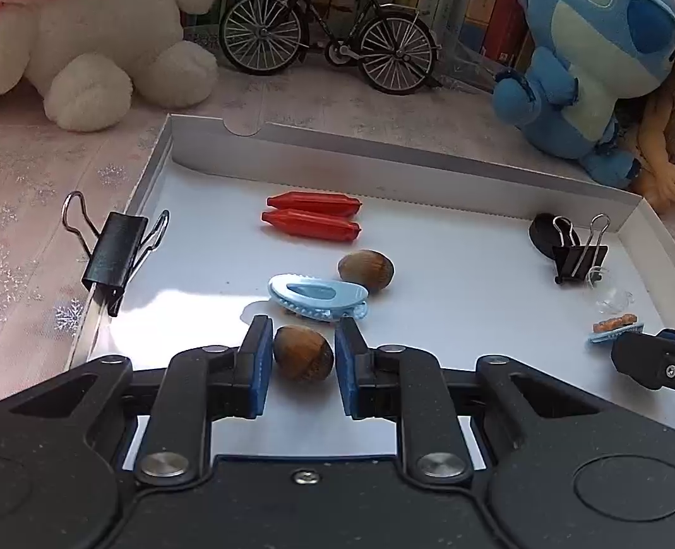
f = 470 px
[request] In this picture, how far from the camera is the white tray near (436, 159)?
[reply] Approx. 23.7 cm.
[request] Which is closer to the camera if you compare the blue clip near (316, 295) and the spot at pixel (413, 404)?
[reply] The spot at pixel (413, 404).
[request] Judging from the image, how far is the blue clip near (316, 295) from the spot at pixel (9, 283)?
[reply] Approx. 13.1 cm.
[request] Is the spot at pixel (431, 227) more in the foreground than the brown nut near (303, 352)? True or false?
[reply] False.
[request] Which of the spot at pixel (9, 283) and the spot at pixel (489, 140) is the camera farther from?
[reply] The spot at pixel (489, 140).
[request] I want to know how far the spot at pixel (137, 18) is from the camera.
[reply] Approx. 23.8 cm.
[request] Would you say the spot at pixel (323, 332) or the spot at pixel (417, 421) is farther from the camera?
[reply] The spot at pixel (323, 332).
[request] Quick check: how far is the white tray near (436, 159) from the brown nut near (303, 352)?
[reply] Approx. 13.1 cm.
